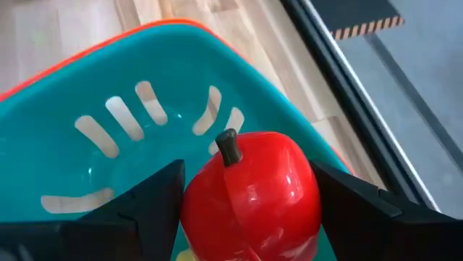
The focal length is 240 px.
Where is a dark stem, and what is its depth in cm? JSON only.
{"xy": [229, 147], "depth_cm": 8.1}
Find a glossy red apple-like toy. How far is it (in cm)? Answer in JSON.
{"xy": [249, 196], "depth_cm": 7.5}
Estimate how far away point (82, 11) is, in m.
0.283
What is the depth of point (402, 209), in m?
0.062
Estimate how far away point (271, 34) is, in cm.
29.3
